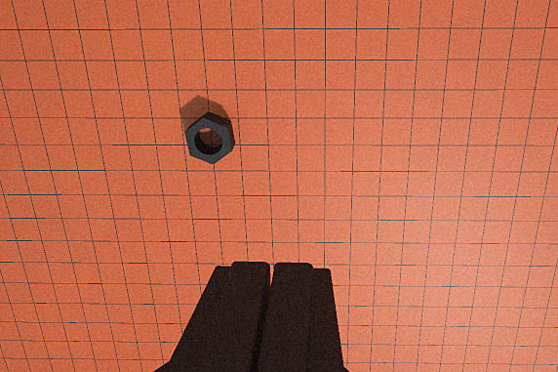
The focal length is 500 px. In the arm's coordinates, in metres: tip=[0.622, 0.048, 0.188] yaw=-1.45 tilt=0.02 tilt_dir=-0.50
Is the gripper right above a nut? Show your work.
Nut: pixel (206, 149)
Spot straight below the gripper: (297, 141)
Offset right in the image ≈ -0.034 m
Offset up in the image ≈ -0.002 m
Image right, in the arm's axes = (cos(yaw), sin(yaw)) = (cos(-1.45), sin(-1.45)) = (0.121, -0.993)
Image up, in the arm's axes = (-sin(yaw), cos(yaw)) = (0.993, 0.121)
Move = offset right × image right + offset up × image up = -0.034 × (0.121, -0.993) + (-0.002) × (0.993, 0.121) = (-0.006, 0.034) m
New position = tip + move = (0.622, 0.048) + (-0.006, 0.034) = (0.616, 0.082) m
Length of the move = √((-0.006)² + 0.034²) = 0.035 m
Lined up (within 0.02 m)? 0.035 ≥ 0.02, so no
